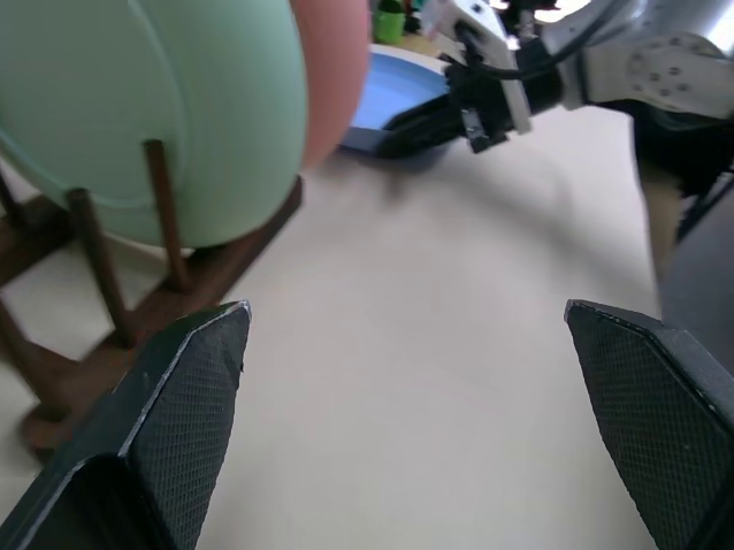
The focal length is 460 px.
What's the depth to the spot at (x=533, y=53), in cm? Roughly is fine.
31 centimeters from the camera.

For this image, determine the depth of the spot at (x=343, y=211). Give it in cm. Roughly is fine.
Somewhere near 33 centimeters.

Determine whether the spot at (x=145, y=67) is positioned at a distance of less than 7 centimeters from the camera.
No

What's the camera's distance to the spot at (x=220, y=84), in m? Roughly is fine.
0.16 meters.

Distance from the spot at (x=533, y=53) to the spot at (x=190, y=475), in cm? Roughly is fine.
Around 33 centimeters.

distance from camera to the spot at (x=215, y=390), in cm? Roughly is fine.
The spot at (x=215, y=390) sits about 8 centimeters away.

